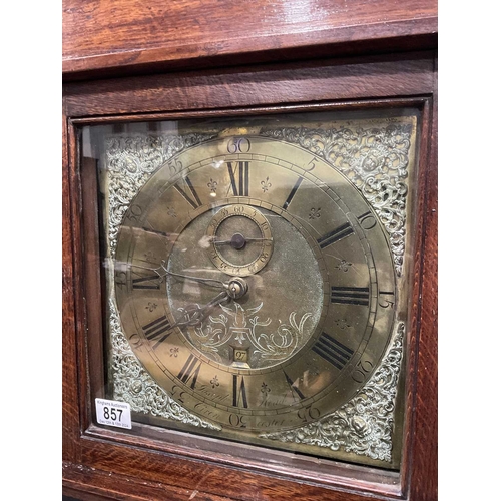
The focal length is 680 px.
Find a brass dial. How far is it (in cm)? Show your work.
Location: (254, 283)
Edges: (189, 148), (320, 417)
Size in the image = sqrt((320 - 189)^2 + (417 - 148)^2) = 299 px
Real size: about 28.3 cm
Distance = focal length * real size / size in the image = 680 * 28.3 / 299 = 64.4 cm
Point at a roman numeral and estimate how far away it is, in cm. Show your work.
Location: (332, 351)
Edges: (317, 341), (347, 361)
Size in the image = sqrt((347 - 317)^2 + (361 - 341)^2) = 36 px
Real size: about 3.3 cm
Distance = focal length * real size / size in the image = 680 * 3.3 / 36 = 62.3 cm
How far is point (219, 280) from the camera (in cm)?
65.2
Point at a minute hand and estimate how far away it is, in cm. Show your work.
Location: (227, 287)
Edges: (134, 265), (246, 290)
Size in the image = sqrt((246 - 134)^2 + (290 - 265)^2) = 115 px
Real size: about 10.9 cm
Distance = focal length * real size / size in the image = 680 * 10.9 / 115 = 64.5 cm
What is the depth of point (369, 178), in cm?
60.3
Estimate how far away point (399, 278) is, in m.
0.60
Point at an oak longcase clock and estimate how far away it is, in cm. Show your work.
Location: (251, 284)
Edges: (244, 497), (260, 70)
Size in the image = sqrt((260 - 244)^2 + (497 - 70)^2) = 427 px
Real size: about 40.4 cm
Distance = focal length * real size / size in the image = 680 * 40.4 / 427 = 64.3 cm
